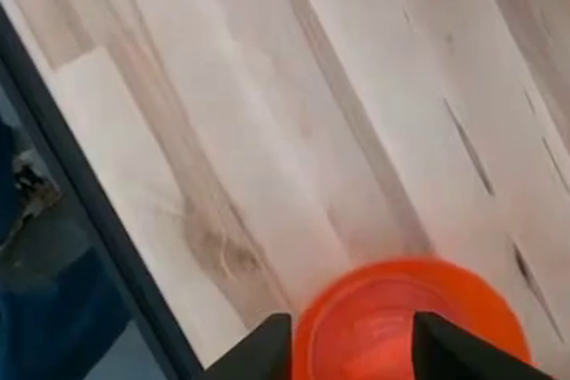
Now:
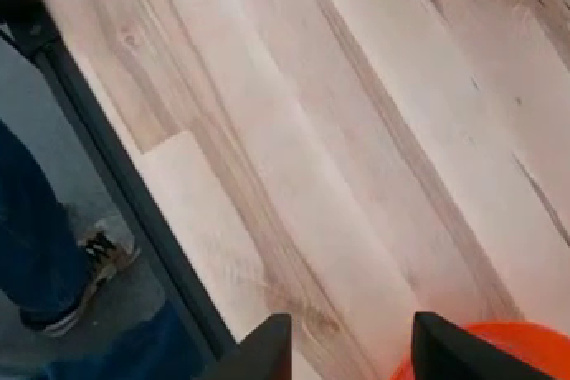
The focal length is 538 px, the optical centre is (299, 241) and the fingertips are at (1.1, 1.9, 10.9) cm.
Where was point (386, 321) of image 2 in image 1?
[305, 256]
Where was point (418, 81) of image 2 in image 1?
[351, 11]
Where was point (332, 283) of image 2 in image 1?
[253, 217]
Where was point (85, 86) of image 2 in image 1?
out of view
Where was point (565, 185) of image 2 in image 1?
[488, 129]
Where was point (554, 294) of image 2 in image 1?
[469, 236]
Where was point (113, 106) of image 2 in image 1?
[20, 15]
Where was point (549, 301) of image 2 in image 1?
[465, 242]
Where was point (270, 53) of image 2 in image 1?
out of view
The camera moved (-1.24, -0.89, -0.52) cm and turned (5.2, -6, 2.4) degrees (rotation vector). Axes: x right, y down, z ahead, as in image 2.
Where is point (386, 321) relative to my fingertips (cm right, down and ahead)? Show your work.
Match in image 1: (305, 256)
Lens distortion: small
With the camera's turn undone = (305, 256) rotated by (-5.2, 6, -2.4) degrees = (364, 304)
Shift in x = 364 - 386 = -22 px
Pixels from centre = 364 - 299 = 65 px
Depth = (focal length * move right - pixels from centre * move ahead) / shift = (538 * (-1.24) - 65 * (-0.52)) / (-22) = (-667.12 - (-33.8)) / (-22) = -633.32 / (-22) = 28.8 cm
Right of the camera = (x - centre x) * depth / focal length = (386 - 299) * 28.8 / 538 = 4.7 cm
Down from the camera = (y - centre y) * depth / focal length = (321 - 241) * 28.8 / 538 = 4.3 cm
Offset = (right, down, depth) - fingertips = (4.7, 4.3, 28.8) - (1.1, 1.9, 10.9) = (3.6, 2.4, 17.9) cm
Is that point where the fingertips would close? no
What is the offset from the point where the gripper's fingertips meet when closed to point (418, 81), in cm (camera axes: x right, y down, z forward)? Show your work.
Match in image 1: (351, 11)
Lens distortion: small
With the camera's turn undone = (351, 11) rotated by (-5.2, 6, -2.4) degrees = (397, 61)
Shift in x = 397 - 418 = -21 px
Pixels from centre = 397 - 299 = 98 px
Depth = (focal length * move right - pixels from centre * move ahead) / shift = (538 * (-1.24) - 98 * (-0.52)) / (-21) = (-667.12 - (-50.96)) / (-21) = -616.16 / (-21) = 29.3 cm
Right of the camera = (x - centre x) * depth / focal length = (418 - 299) * 29.3 / 538 = 6.5 cm
Down from the camera = (y - centre y) * depth / focal length = (81 - 241) * 29.3 / 538 = -8.7 cm
Offset = (right, down, depth) - fingertips = (6.5, -8.7, 29.3) - (1.1, 1.9, 10.9) = (5.4, -10.6, 18.4) cm
Is that point where the fingertips would close? no
